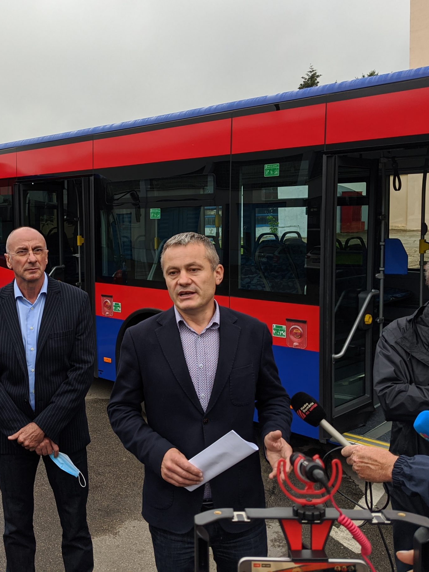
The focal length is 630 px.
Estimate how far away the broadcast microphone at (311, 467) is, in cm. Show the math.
Edge pixels: (290, 462), (328, 476)
True size across the line of sight ~ 4.8 cm
Size in the image = sqrt((328 - 290)**2 + (476 - 462)**2) = 40 px
Distance = focal length * true size / size in the image = 630 * 4.8 / 40 = 75.6 cm
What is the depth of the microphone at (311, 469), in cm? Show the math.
Edge pixels: (290, 462), (328, 477)
True size across the line of sight ~ 4.8 cm
Size in the image = sqrt((328 - 290)**2 + (477 - 462)**2) = 41 px
Distance = focal length * true size / size in the image = 630 * 4.8 / 41 = 73.8 cm
